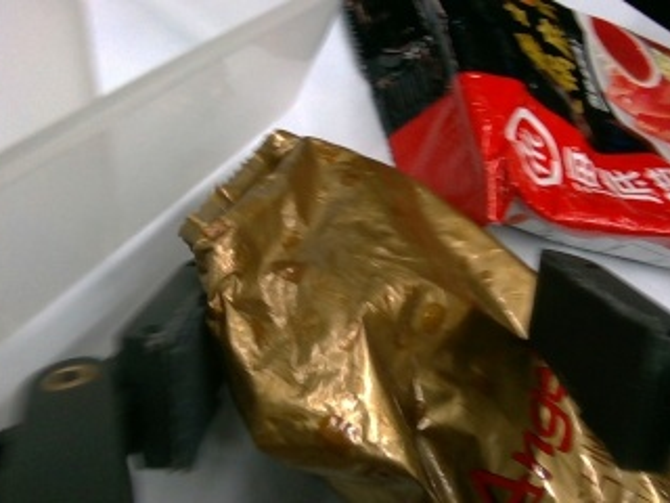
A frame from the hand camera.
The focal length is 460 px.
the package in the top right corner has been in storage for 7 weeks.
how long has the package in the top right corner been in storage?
it's been in storage for 7 weeks.
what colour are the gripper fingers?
black or very dark grey
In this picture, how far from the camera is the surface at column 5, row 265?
2.7 inches
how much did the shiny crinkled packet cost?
i can't tell what it cost from the photo.
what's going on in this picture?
a shiny gold packet with red lettering sits between dark gripper fingers, with a red and black package behind it and a pale translucent container wall to the left.
